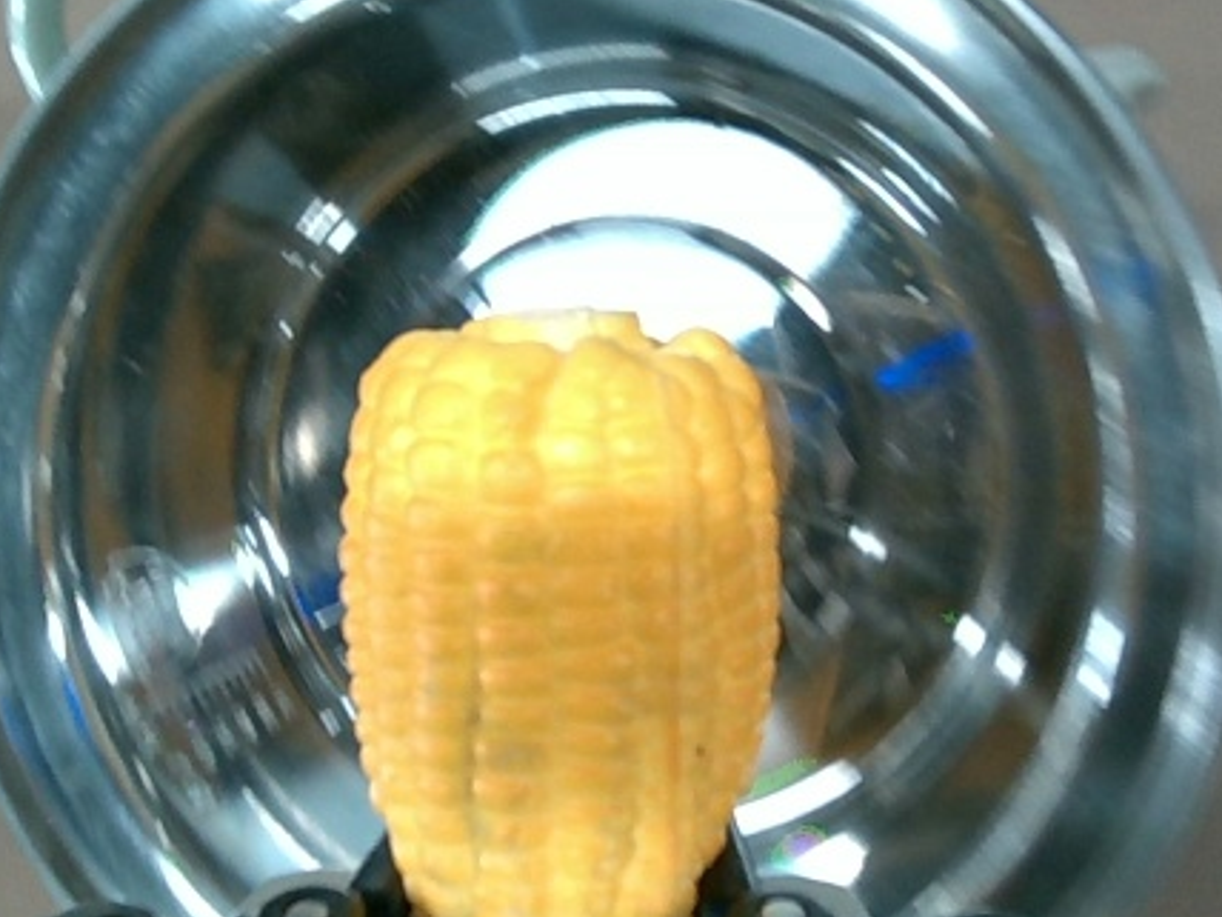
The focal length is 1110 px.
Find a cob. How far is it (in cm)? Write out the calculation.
Pixel: (555, 681)
Edge pixels: (355, 709), (769, 709)
Size in the image = 769 − 355 = 414 px
Actual size ≈ 4.9 cm
Distance from the camera = focal length × actual size / size in the image = 1110 × 4.9 / 414 = 13.1 cm
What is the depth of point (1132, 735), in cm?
19.5
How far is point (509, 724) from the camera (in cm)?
12.1
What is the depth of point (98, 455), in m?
0.236
